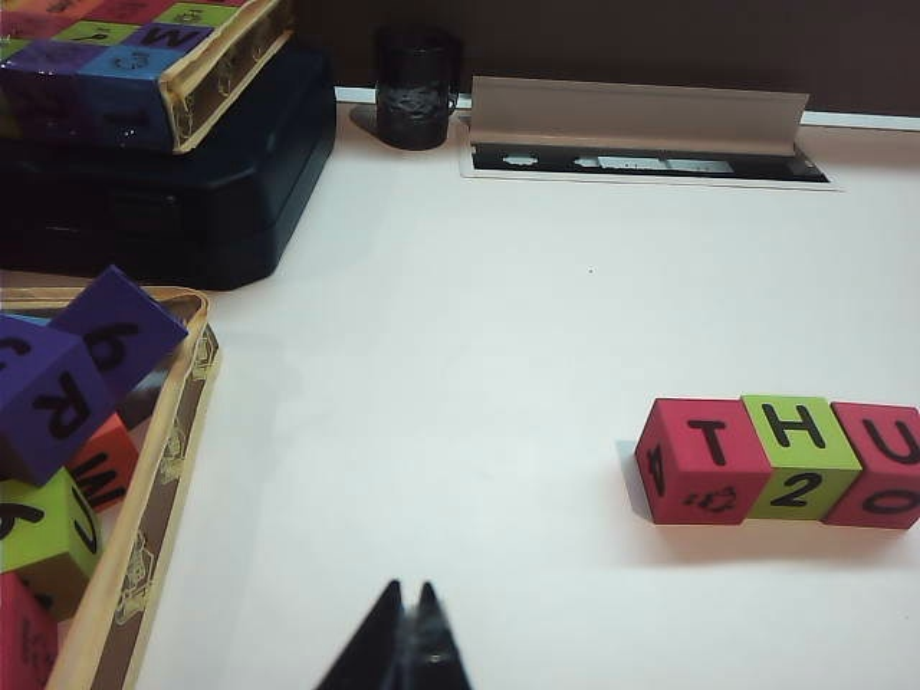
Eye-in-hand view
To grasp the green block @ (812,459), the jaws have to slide right.
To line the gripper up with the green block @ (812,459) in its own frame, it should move 0.187 m right and 0.141 m down.
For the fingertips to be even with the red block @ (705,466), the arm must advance 0.202 m.
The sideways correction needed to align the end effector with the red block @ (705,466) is 0.127 m right.
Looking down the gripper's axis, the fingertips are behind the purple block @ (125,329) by 0.238 m.
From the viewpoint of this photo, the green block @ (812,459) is 0.347 m away.
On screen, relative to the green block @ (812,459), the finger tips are lower.
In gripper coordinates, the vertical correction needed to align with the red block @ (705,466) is 0.138 m down.
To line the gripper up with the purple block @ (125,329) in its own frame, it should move 0.174 m left and 0.079 m down.
